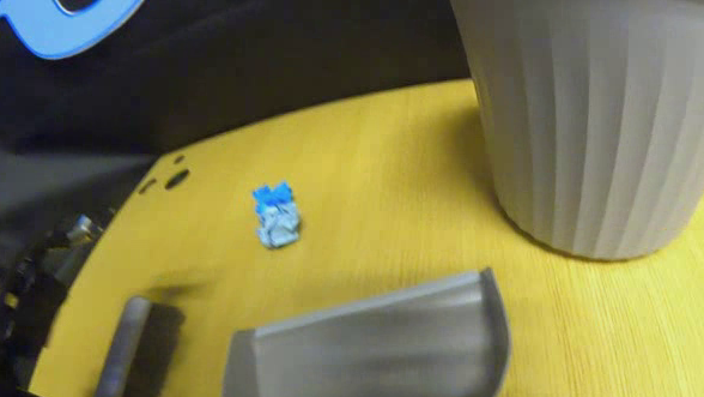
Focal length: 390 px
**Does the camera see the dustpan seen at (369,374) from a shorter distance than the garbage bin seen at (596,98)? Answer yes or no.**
no

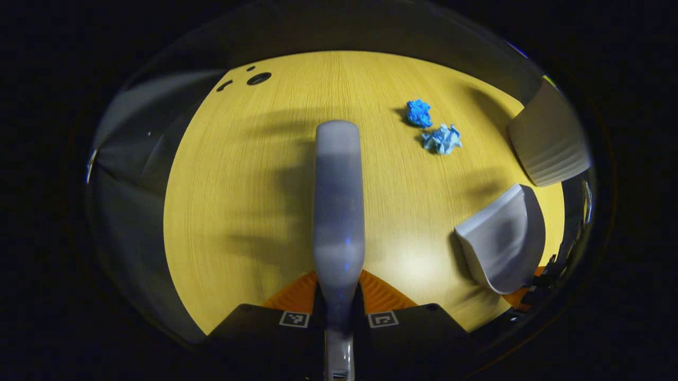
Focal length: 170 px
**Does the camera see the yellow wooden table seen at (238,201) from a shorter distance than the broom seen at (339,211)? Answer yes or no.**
no

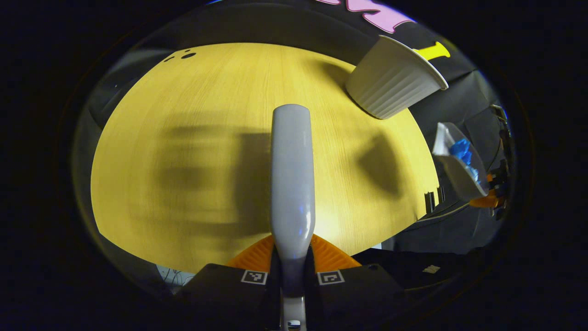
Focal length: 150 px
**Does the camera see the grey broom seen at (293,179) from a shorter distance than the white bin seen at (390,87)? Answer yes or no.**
yes

